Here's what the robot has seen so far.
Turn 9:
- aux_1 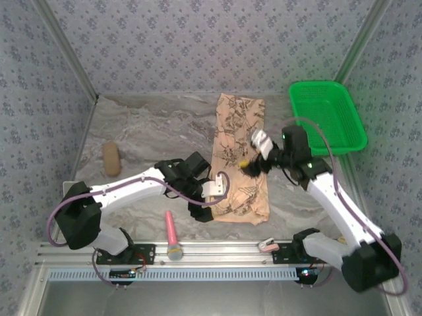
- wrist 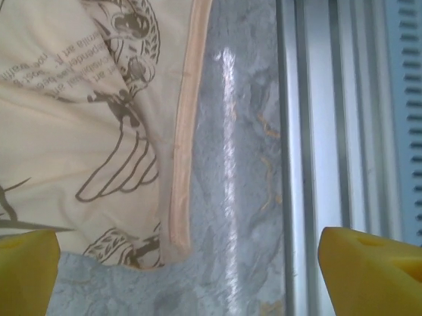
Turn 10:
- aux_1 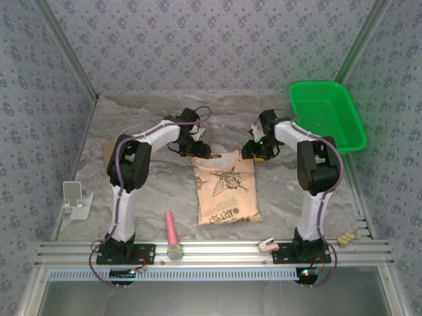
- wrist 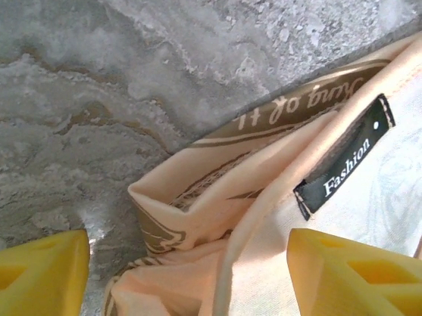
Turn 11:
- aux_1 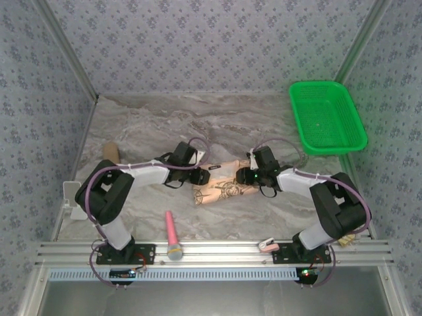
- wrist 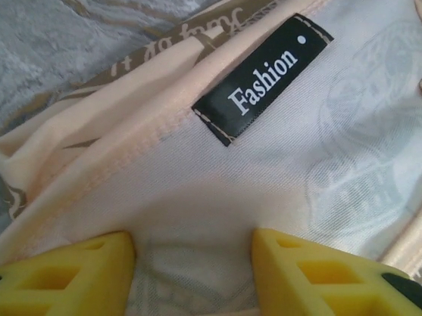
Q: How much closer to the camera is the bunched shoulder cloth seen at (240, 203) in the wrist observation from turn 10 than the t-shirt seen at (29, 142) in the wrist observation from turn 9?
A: 7.1 cm
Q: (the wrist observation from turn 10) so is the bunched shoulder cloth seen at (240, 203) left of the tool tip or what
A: no
